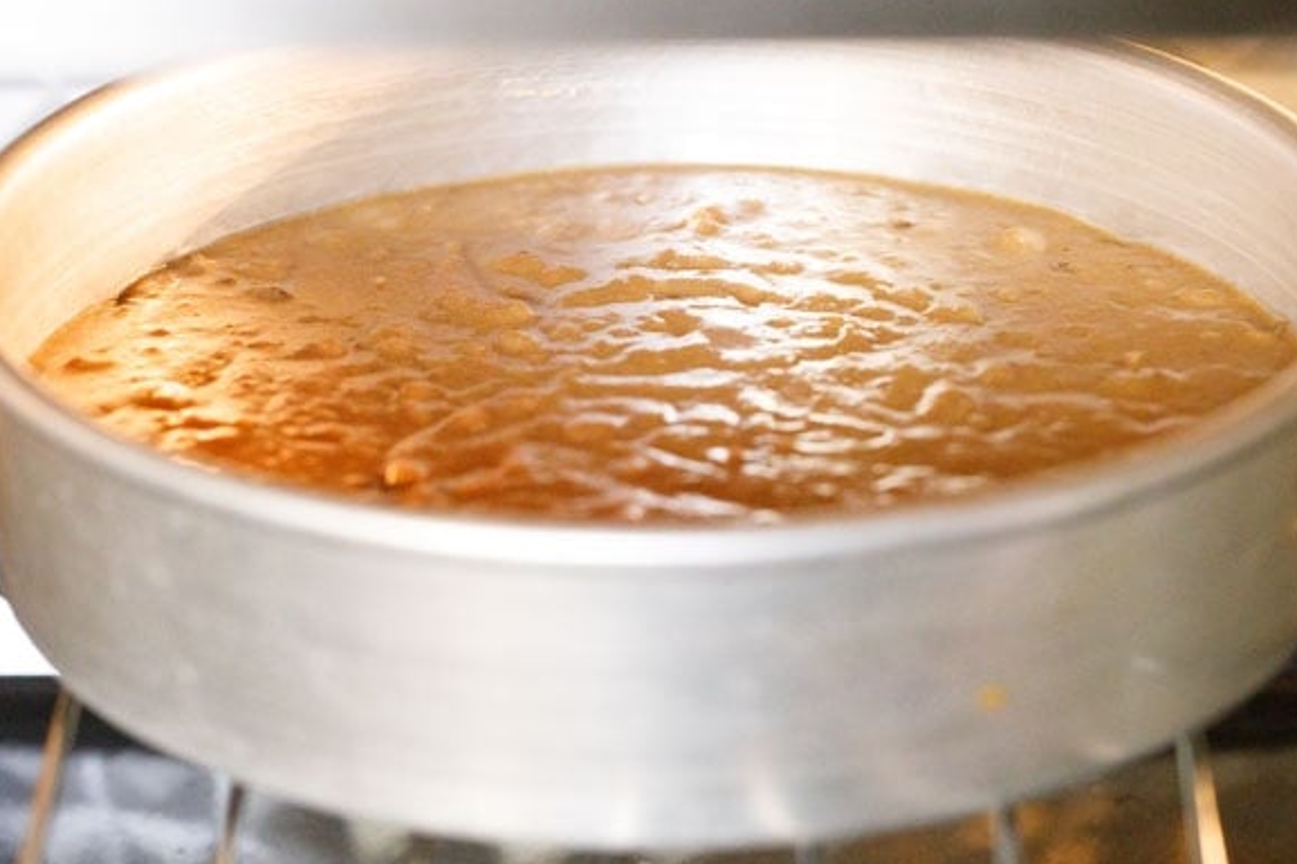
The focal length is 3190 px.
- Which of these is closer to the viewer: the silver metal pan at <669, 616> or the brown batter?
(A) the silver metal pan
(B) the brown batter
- A
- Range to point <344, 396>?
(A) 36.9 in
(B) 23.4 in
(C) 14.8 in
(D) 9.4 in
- B
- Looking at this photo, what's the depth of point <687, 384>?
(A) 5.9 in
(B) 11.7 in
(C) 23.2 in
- C
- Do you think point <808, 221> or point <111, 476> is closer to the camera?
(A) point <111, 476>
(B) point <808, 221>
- A
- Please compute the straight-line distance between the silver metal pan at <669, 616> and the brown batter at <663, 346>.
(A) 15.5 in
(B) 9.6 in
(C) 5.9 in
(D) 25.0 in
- C
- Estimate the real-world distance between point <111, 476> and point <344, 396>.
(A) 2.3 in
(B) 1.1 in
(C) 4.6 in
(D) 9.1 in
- C
